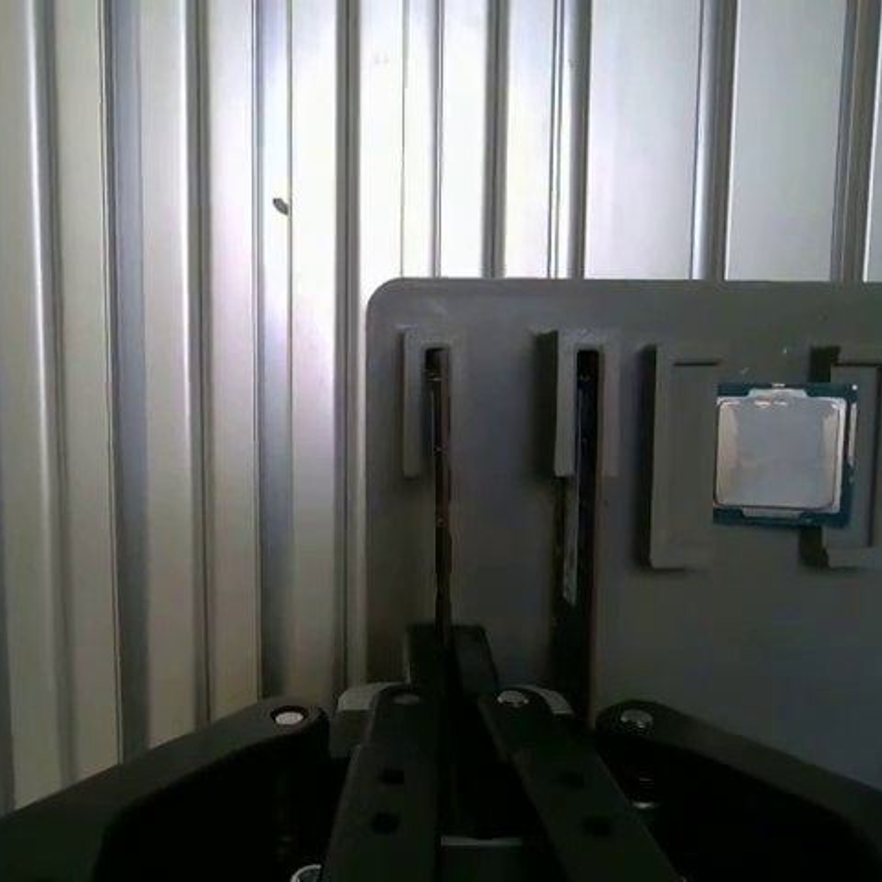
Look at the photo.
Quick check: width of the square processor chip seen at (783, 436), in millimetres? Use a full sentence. A gripper closing on the square processor chip seen at (783, 436) needs an opening of about 33 millimetres.
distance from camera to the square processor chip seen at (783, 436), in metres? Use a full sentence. From the lens, the square processor chip seen at (783, 436) is about 0.186 metres away.
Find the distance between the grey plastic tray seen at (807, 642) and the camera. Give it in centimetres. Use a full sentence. Seen from the camera, the grey plastic tray seen at (807, 642) lies at a depth of 20.1 centimetres.
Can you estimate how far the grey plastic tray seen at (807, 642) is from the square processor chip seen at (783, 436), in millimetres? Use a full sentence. The distance of the square processor chip seen at (783, 436) from the grey plastic tray seen at (807, 642) is about 61 millimetres.
